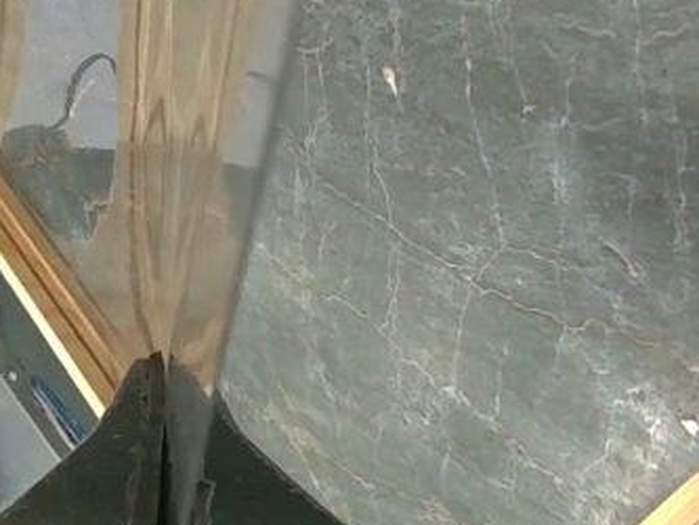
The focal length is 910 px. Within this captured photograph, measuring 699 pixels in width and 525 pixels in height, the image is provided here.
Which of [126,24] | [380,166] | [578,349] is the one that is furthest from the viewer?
[126,24]

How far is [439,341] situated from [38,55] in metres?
0.194

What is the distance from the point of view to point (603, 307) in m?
0.162

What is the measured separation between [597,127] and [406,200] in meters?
0.050

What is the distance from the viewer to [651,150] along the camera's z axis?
0.143 metres

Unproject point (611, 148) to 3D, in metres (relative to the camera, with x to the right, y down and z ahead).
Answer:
(0.039, -0.017, 0.148)

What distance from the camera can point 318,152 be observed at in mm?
207

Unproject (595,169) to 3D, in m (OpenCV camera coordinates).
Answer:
(0.037, -0.015, 0.152)

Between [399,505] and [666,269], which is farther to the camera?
[399,505]

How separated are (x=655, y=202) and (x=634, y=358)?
0.029 metres

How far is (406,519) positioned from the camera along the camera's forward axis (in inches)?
9.40

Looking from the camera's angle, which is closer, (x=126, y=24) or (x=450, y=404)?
(x=450, y=404)

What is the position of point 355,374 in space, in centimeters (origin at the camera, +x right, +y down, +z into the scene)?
(0.1, 2.8, 23.1)

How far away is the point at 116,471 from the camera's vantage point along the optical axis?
91 millimetres

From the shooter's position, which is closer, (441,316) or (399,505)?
(441,316)

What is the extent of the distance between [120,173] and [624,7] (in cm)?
19.9

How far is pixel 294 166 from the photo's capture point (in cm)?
21.5

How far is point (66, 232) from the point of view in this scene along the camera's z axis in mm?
359

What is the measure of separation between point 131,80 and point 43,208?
0.417ft

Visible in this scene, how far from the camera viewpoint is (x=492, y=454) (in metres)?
0.200

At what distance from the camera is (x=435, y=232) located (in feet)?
0.611

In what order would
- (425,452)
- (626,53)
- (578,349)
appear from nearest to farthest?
(626,53) → (578,349) → (425,452)
